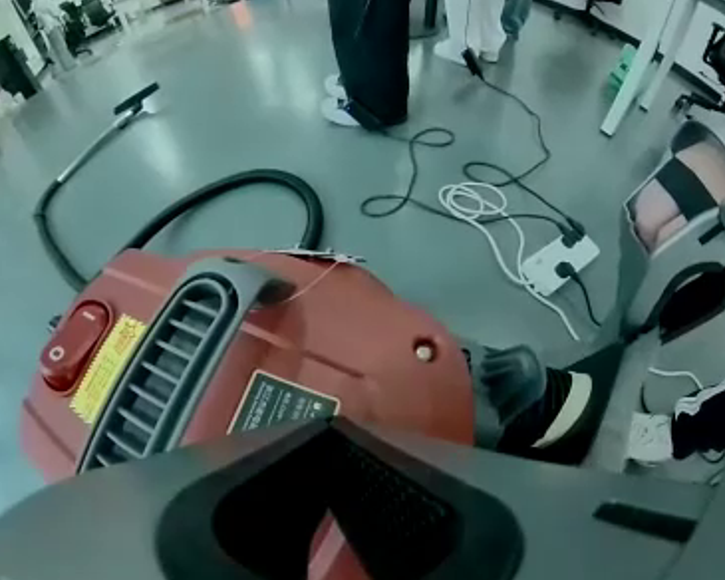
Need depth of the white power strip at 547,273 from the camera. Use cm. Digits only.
66.2
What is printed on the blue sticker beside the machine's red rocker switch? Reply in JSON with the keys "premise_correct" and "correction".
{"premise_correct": false, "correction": "The sticker beside the rocker switch is yellow, not blue."}
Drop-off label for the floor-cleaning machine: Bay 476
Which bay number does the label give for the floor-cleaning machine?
The label gives bay 476.
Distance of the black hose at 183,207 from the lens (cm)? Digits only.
71.1
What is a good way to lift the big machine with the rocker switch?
Grip its grey top handle
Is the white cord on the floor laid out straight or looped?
Looped in loose coils
